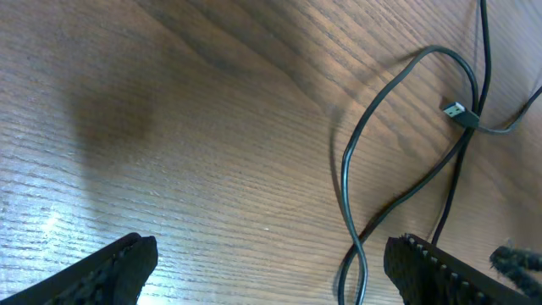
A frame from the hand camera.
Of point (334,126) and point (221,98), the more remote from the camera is point (334,126).
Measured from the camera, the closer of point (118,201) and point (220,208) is point (118,201).
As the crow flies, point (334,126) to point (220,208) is 10cm.
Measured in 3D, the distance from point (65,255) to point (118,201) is 3cm.
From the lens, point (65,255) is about 13cm away.
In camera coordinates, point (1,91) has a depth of 11cm.
